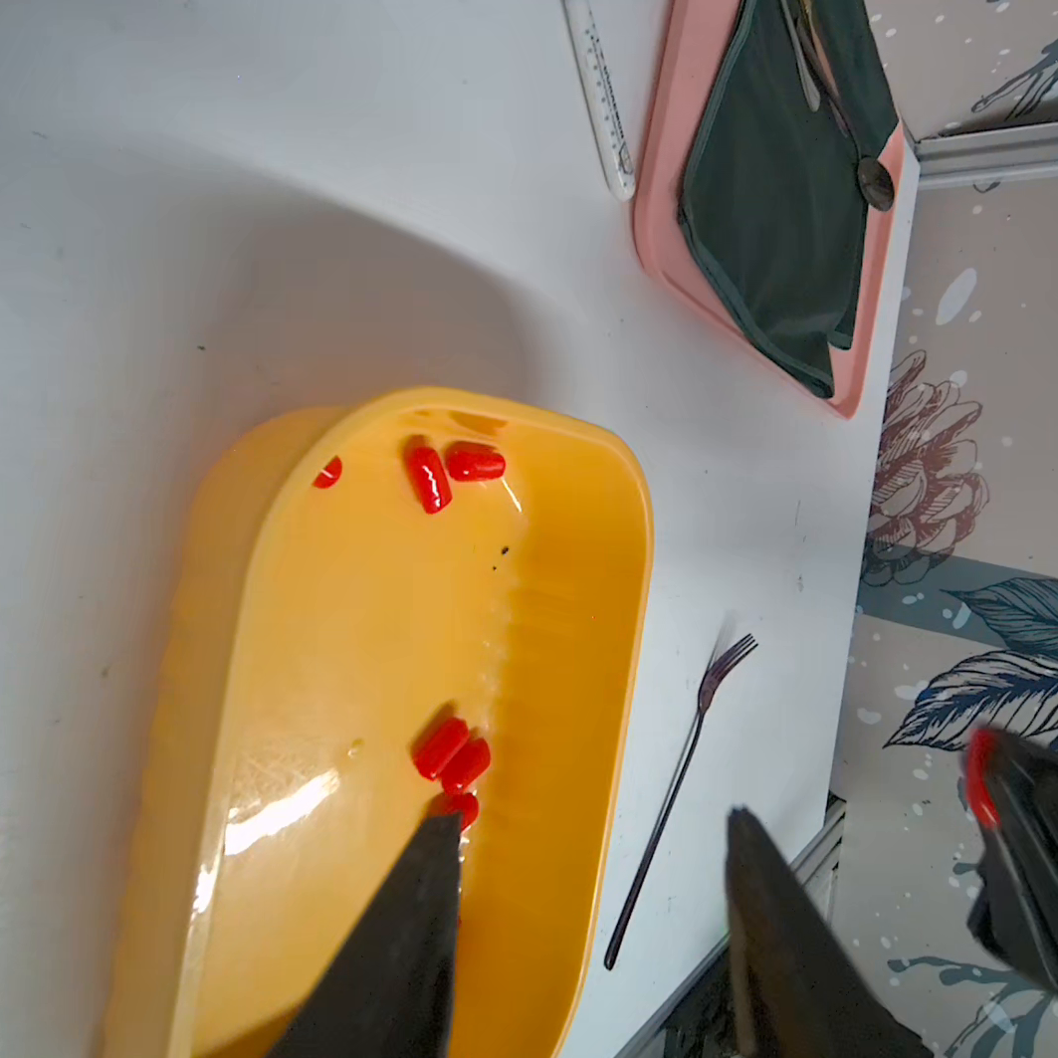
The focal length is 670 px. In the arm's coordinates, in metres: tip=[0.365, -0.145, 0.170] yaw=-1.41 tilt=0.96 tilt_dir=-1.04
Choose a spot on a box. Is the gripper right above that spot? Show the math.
Box: pixel (371, 651)
Where the gripper would land: (150, 598)
Offset right in the picture: about 0.068 m
Offset up in the picture: about -0.039 m
Picture right, in the arm's axes = (cos(yaw), sin(yaw)) = (cos(-1.41), sin(-1.41)) = (0.160, -0.987)
Picture up, in the arm's axes = (-sin(yaw), cos(yaw)) = (0.987, 0.160)
Move = offset right * picture right + offset up * picture up = 0.068 * (0.160, -0.987) + (-0.039) * (0.987, 0.160) = (-0.028, -0.073) m
Target = tip + move = (0.365, -0.145) + (-0.028, -0.073) = (0.337, -0.218) m
Distance to move = sqrt((-0.028)^2 + (-0.073)^2) = 0.078 m
Lined up (within 0.02 m)? 0.078 >= 0.02, so no
